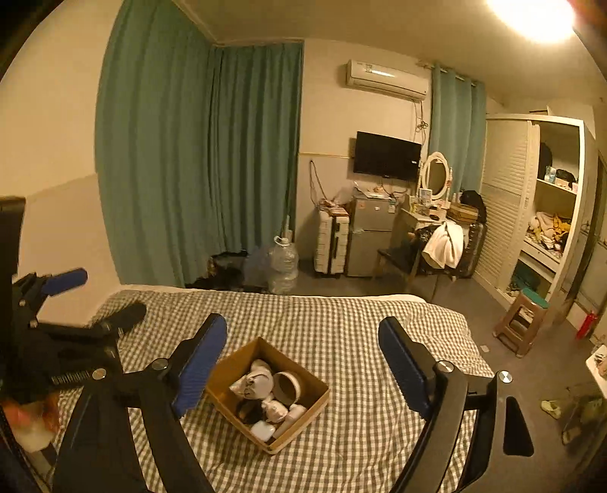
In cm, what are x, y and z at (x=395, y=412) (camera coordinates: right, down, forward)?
(22.8, 38.9, 44.9)

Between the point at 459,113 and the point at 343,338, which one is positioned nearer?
the point at 343,338

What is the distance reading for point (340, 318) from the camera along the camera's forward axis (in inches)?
29.18

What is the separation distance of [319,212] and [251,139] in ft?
3.412

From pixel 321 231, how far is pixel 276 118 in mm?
1261

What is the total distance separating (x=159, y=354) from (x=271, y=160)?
7.013 ft

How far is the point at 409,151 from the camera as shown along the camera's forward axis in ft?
6.945

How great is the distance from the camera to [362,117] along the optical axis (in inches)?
80.39

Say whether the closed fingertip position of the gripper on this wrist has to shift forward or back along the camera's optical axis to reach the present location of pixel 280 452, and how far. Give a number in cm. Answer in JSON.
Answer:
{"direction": "forward", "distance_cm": 23.1}

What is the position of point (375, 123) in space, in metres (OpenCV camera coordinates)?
(0.746, -1.354, 2.061)

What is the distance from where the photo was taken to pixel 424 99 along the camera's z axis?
6.111ft

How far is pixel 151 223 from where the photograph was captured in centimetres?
128.4

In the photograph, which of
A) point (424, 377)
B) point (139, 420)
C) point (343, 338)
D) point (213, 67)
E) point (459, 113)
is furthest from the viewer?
point (459, 113)

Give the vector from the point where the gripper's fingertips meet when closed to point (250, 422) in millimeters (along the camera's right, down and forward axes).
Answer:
(-116, 331, 279)

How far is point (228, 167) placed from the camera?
2249 millimetres

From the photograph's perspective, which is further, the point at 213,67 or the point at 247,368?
the point at 213,67

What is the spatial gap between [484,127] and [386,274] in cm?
229.5

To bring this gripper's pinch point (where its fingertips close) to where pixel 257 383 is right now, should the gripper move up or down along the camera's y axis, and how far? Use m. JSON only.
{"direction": "down", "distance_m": 0.229}

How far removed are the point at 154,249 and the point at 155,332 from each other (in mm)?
936

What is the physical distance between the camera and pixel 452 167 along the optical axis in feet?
7.095

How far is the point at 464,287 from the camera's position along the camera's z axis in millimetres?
2149

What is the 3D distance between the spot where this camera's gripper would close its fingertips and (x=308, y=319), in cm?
62.0

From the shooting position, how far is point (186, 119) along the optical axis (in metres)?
1.525

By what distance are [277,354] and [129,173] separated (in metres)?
1.226

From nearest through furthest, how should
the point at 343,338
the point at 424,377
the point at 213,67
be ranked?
the point at 424,377, the point at 343,338, the point at 213,67

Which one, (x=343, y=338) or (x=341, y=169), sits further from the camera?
(x=341, y=169)

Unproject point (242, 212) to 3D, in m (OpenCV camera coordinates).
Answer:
(-0.657, -0.461, 2.469)
